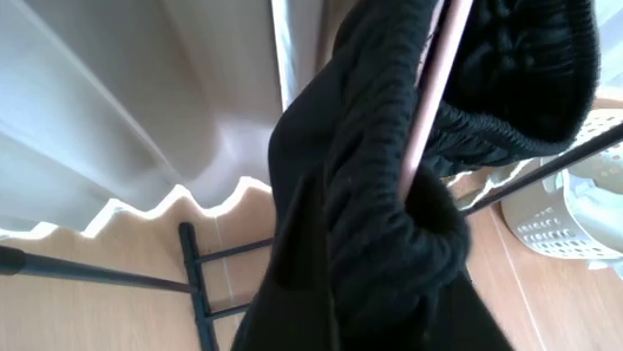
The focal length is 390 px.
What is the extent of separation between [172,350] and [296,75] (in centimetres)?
86.6

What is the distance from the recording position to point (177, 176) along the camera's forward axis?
0.897m

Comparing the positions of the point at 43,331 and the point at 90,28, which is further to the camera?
the point at 43,331

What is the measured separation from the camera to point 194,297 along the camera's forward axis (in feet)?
3.549

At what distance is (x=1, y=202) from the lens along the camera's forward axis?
0.860m

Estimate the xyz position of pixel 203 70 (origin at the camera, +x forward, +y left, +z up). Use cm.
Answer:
(65.3, 18.0, 17.6)

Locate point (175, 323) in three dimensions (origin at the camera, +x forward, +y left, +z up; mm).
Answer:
(1095, 392, -426)

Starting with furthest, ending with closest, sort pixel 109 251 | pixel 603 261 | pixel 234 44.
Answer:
pixel 109 251 > pixel 603 261 > pixel 234 44

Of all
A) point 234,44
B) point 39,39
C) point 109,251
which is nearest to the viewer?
point 39,39

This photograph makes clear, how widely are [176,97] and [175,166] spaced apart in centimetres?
21.2

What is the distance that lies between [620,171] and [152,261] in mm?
1423

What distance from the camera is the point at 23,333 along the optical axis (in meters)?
1.090

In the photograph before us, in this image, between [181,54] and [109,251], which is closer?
[181,54]

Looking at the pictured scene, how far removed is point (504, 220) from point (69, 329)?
1.345 m

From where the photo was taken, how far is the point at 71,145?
745 millimetres

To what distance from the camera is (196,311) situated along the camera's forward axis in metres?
1.076

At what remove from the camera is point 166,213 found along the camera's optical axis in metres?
1.197

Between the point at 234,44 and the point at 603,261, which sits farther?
the point at 603,261

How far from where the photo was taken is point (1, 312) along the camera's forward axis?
1.111 metres

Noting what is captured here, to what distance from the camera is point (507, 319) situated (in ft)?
3.588

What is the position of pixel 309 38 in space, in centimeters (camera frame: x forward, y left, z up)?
(57.2, 0.2, 20.2)

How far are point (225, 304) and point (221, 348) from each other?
0.393 ft

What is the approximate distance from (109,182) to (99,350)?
19.82 inches
